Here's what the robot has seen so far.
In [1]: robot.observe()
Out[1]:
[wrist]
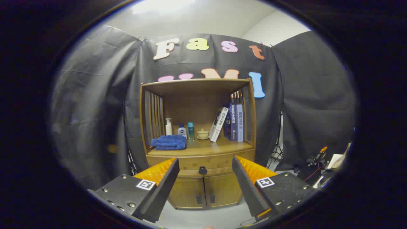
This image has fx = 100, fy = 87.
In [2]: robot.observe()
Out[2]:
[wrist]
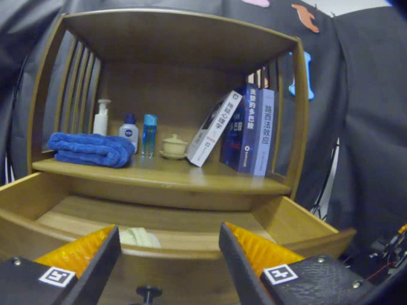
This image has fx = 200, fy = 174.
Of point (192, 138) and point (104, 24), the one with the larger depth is point (192, 138).
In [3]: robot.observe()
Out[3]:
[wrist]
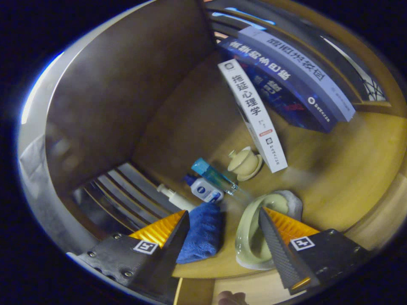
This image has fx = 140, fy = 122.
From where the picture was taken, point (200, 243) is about 0.178 metres away.
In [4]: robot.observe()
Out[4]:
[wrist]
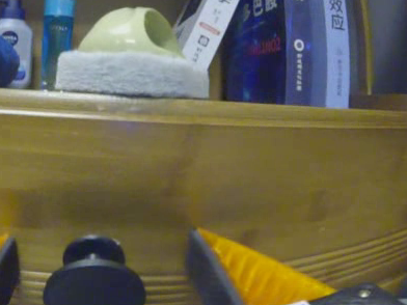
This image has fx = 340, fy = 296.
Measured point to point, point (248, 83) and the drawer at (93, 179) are 0.346 metres apart.
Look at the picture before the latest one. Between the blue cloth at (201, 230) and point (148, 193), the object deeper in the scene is point (148, 193).
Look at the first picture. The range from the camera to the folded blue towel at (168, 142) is 0.499 metres.
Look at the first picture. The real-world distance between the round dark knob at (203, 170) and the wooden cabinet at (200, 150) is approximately 0.128 metres.
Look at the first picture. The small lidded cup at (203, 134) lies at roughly 0.707 metres from the camera.
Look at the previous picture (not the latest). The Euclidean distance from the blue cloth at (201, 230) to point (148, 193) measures 0.277 metres.
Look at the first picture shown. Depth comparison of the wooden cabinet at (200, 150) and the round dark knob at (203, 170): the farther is the wooden cabinet.
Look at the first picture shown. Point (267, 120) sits 0.948 metres from the camera.
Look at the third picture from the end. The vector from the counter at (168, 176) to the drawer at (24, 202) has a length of 0.291 metres.
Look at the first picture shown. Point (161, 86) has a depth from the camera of 0.478 metres.
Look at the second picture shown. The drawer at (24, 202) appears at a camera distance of 0.230 metres.
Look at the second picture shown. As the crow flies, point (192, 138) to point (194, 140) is 0.065 metres.
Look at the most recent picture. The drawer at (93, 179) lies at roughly 0.144 metres from the camera.
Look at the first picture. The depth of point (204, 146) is 0.571 metres.
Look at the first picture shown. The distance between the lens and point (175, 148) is 0.503 metres.
